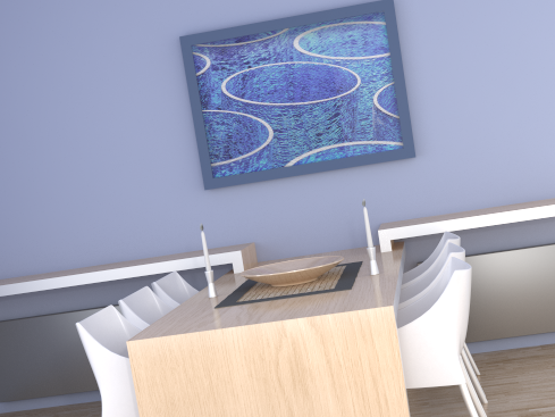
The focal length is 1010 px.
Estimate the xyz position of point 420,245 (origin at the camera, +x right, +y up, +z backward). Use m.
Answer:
(0.84, -0.22, -5.89)

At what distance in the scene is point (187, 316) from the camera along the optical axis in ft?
13.6

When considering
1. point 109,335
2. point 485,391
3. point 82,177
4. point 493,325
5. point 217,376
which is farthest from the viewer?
point 82,177

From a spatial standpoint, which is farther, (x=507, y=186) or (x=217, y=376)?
(x=507, y=186)

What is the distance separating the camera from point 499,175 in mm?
5798

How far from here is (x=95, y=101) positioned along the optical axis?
20.0 feet

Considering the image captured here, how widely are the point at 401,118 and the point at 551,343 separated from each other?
1.57 metres

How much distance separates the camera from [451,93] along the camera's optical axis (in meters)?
5.81

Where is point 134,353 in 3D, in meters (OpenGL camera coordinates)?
(-0.53, -0.54, -3.74)

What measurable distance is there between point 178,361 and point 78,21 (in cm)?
302

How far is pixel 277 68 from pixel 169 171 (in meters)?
0.89

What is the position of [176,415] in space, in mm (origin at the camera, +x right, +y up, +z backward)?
(-378, -774, -3734)

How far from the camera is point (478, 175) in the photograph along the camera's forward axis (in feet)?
19.1

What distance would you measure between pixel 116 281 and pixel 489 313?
2.25m

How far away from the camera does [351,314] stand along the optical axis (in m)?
3.62

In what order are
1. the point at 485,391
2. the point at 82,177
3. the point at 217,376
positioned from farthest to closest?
the point at 82,177 > the point at 485,391 > the point at 217,376

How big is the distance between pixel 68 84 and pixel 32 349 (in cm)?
163

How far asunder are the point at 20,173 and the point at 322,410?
10.6 ft

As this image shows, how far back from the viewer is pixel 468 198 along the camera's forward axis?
5.83 meters

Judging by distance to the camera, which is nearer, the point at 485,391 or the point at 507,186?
the point at 485,391

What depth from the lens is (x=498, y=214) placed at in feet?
17.6

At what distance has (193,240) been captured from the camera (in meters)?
6.08

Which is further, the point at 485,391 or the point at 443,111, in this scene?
the point at 443,111
